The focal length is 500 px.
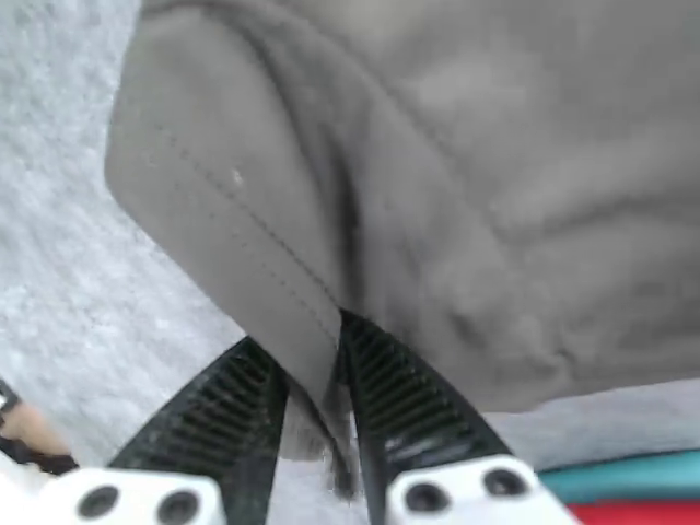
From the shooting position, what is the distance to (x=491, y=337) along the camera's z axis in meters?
0.137

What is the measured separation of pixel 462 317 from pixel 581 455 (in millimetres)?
73

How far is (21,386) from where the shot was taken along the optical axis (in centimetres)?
18.0

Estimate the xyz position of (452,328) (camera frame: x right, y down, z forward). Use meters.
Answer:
(0.030, 0.020, 0.138)

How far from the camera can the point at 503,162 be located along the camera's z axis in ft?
0.373

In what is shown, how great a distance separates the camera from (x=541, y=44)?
0.333 ft

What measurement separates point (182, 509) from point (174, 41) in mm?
93

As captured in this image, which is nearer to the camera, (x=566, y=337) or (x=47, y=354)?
(x=566, y=337)

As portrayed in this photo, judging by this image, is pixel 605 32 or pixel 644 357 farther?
pixel 644 357

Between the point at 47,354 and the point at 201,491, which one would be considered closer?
the point at 201,491

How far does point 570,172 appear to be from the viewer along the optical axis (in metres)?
0.113

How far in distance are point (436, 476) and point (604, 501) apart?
0.111 meters

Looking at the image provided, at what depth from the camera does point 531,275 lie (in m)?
0.127

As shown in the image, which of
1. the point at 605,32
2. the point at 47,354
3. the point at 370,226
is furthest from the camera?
the point at 47,354

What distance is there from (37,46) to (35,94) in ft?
0.039

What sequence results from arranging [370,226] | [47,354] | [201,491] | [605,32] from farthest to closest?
[47,354], [370,226], [605,32], [201,491]

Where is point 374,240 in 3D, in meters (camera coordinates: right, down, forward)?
(0.008, -0.004, 0.129)

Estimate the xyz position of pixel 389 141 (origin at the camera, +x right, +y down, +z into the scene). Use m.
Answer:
(0.011, -0.027, 0.115)

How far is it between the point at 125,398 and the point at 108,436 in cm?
2.5

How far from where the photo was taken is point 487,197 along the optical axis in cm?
11.9

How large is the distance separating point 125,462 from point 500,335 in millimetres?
97

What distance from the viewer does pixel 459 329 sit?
0.138 m

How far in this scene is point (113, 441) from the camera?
19.1 centimetres
